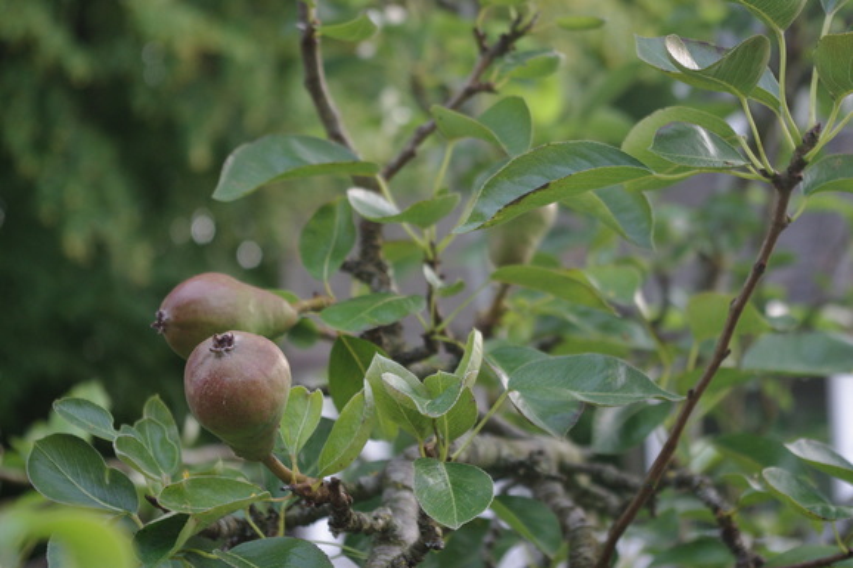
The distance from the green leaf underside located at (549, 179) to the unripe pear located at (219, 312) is 6.1 inches.
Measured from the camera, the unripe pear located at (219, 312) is 22.8 inches away.
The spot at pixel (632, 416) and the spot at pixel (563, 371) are 7.1 inches apart.
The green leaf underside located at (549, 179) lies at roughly 21.4 inches from the camera.
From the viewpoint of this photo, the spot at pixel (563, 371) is 22.7 inches away.
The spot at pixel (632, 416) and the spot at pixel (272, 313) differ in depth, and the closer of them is the spot at pixel (272, 313).
